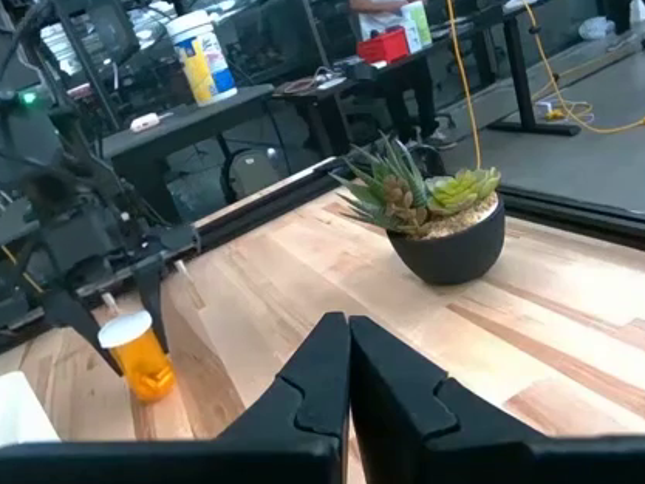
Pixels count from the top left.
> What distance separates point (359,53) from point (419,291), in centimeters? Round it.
Somewhere around 240 centimeters.
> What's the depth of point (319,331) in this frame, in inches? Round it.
Somewhere near 4 inches.
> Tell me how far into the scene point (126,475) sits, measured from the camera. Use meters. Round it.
0.03 meters.
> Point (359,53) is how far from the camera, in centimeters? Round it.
Depth: 261 centimeters.
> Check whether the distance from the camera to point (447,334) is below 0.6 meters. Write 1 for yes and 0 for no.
1
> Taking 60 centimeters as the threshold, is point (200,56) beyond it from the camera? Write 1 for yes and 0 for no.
1
